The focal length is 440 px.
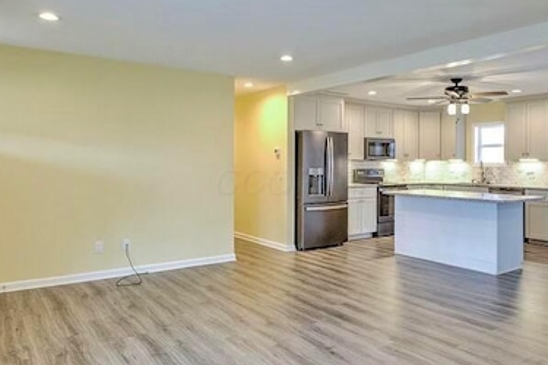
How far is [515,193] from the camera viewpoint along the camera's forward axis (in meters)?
7.40

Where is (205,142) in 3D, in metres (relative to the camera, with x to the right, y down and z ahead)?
(-0.91, -0.55, 6.06)

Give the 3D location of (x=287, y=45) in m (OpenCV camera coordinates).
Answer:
(0.15, -1.41, 4.53)

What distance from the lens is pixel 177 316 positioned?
4.03m

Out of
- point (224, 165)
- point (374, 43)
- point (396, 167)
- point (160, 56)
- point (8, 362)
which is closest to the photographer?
point (8, 362)

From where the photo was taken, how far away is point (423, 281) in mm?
4944

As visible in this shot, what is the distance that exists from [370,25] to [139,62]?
118 inches

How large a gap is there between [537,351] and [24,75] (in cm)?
549

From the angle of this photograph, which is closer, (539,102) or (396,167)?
(539,102)

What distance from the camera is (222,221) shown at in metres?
6.23

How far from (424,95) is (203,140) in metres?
3.80

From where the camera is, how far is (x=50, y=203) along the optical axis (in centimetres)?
509

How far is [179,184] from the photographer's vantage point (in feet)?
19.3

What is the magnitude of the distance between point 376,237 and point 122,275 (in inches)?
179

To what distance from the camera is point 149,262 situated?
18.5ft

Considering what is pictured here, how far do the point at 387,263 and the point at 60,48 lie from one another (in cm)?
469

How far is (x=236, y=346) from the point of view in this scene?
3.33m

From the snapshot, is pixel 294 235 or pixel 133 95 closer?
pixel 133 95

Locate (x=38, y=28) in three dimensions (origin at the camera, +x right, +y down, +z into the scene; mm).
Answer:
(-2128, -1408, 4200)

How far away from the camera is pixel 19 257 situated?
4939mm

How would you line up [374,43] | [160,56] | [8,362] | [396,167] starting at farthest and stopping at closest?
[396,167]
[160,56]
[374,43]
[8,362]

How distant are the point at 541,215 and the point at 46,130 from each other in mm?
7269

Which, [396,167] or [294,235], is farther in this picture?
[396,167]
